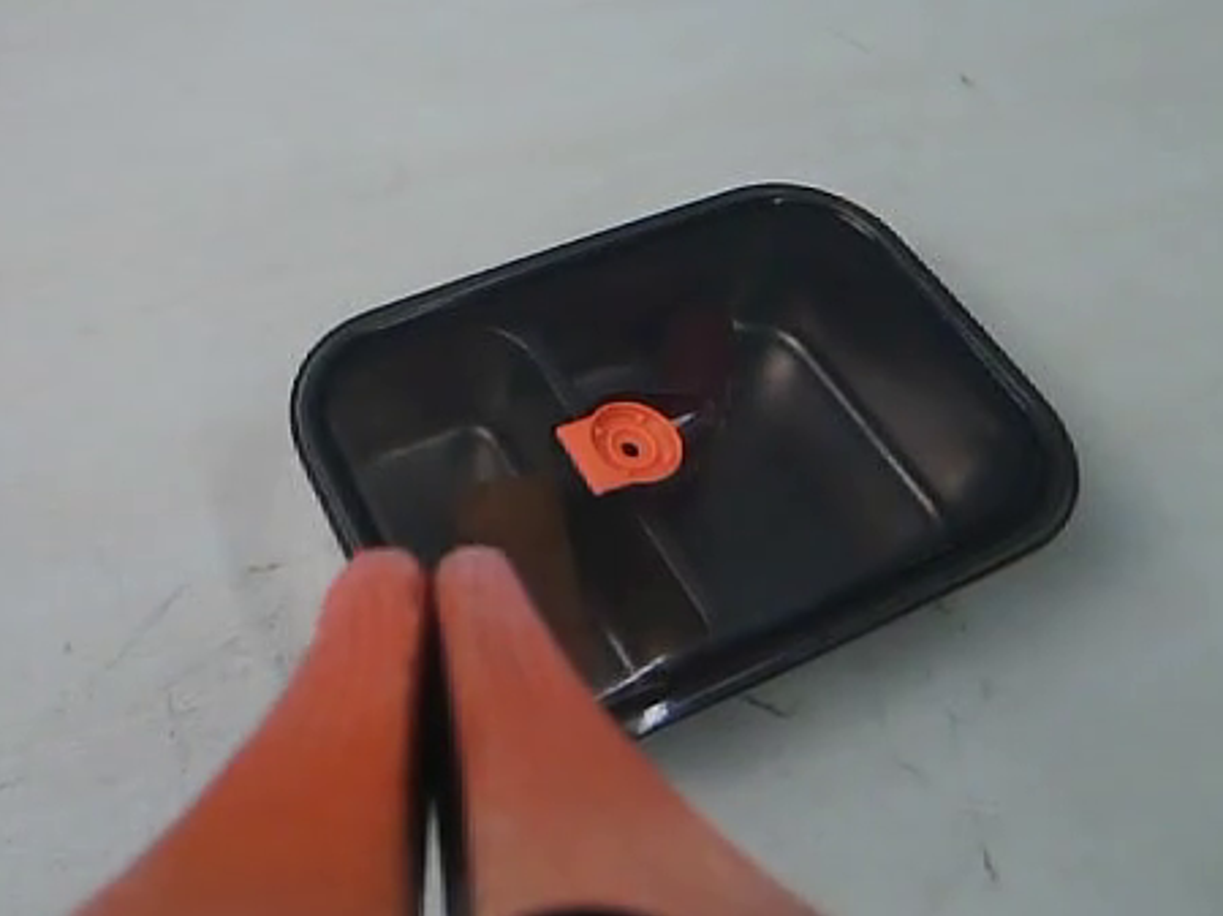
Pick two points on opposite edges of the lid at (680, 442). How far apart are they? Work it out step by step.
True span ~ 15.3 cm
Edges: (585, 236), (786, 670)
Apparent span = sqrt((786 - 585)**2 + (670 - 236)**2) = 478 px
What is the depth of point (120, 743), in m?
0.40
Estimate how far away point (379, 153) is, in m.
0.56
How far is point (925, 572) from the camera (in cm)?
38.5
